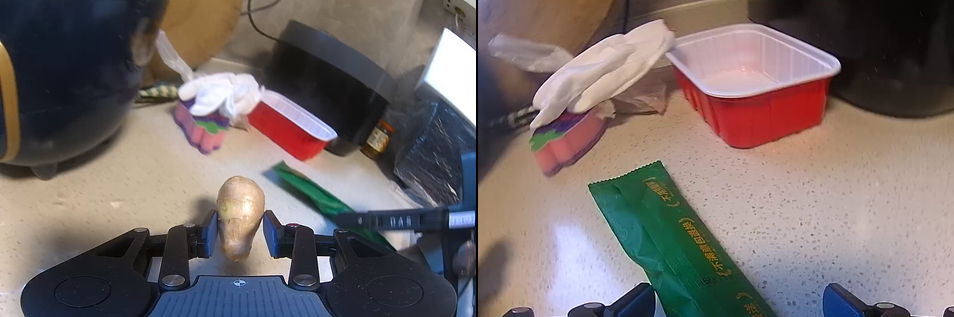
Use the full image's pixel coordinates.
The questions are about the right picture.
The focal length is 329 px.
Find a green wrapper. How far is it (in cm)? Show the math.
Pixel: (689, 264)
Opposite edges: (664, 312), (732, 259)
Size in the image = √((732 - 664)² + (312 - 259)²) = 86 px
Physical size ≈ 4.8 cm
Depth = focal length × physical size / size in the image = 329 × 4.8 / 86 = 18.4 cm
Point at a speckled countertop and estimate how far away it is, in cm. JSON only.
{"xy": [889, 193], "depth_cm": 21.2}
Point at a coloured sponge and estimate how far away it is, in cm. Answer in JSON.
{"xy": [566, 140], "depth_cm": 25.7}
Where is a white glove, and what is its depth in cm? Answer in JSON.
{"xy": [606, 73], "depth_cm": 26.6}
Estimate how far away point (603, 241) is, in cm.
20.7
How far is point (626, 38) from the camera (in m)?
0.287
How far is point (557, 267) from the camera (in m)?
0.194
